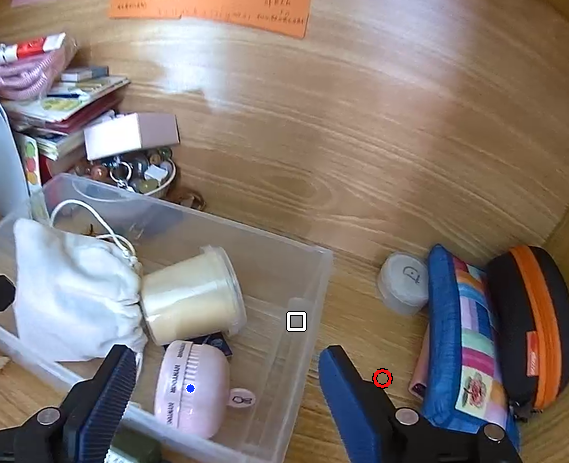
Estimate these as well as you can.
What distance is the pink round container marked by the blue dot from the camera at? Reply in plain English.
Approximately 15 centimeters.
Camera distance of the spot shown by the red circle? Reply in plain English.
Its depth is about 26 centimeters.
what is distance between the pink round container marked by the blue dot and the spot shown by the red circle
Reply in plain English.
It's about 18 centimeters.
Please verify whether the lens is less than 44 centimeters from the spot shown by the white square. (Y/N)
Y
